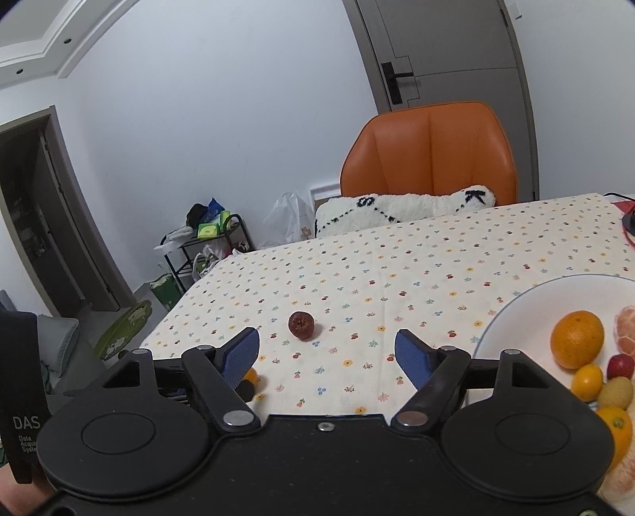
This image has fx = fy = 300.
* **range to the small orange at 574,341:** 13.4 centimetres
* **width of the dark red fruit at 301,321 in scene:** 2.5 centimetres
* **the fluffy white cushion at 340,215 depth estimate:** 73.5 centimetres
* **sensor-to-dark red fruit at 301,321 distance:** 27.4 centimetres
